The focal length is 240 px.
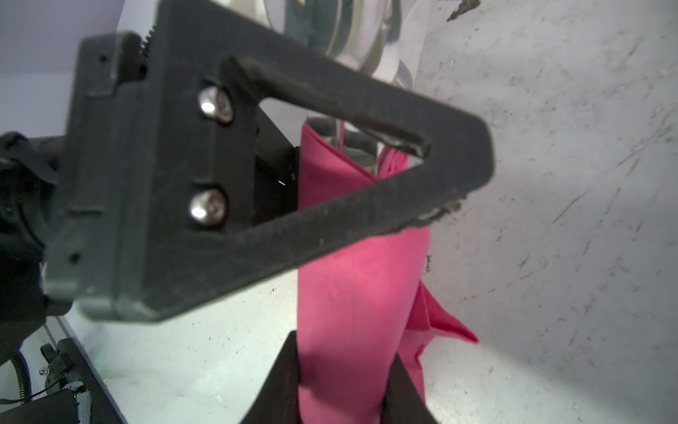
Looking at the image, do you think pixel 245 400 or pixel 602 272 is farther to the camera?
pixel 245 400

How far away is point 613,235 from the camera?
0.114 meters

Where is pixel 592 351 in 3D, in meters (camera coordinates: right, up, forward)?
(0.121, -0.065, 0.112)

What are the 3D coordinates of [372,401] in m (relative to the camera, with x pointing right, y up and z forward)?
(0.009, -0.046, 0.060)

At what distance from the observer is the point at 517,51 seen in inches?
5.54

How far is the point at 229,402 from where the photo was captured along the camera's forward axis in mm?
197

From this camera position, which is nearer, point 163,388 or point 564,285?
point 564,285

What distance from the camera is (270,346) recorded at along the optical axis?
18.7 cm

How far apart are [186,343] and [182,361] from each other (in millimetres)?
16

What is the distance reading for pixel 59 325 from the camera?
339 millimetres

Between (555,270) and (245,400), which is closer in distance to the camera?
(555,270)

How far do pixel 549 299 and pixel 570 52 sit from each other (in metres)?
0.125

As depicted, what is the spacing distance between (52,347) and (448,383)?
1.646ft

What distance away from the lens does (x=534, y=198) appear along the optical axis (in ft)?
0.422

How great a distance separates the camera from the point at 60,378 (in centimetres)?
29.1

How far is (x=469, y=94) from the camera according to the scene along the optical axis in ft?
0.488

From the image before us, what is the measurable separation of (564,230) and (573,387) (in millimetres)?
70
